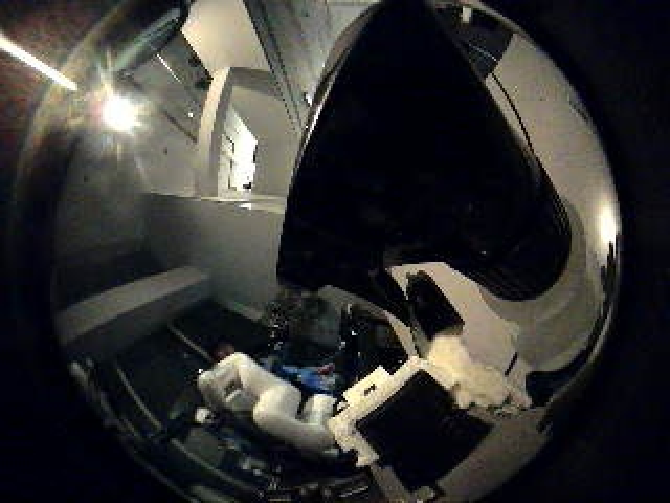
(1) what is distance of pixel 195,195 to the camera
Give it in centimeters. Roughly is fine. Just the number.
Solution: 209
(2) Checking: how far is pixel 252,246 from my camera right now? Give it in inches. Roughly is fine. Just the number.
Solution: 84
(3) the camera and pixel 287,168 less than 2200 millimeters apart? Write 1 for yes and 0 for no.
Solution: 0
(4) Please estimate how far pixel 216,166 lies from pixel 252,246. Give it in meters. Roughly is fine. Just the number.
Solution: 1.55
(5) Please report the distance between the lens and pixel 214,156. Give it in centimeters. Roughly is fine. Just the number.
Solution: 194
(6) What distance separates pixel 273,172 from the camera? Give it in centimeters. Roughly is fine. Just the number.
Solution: 309
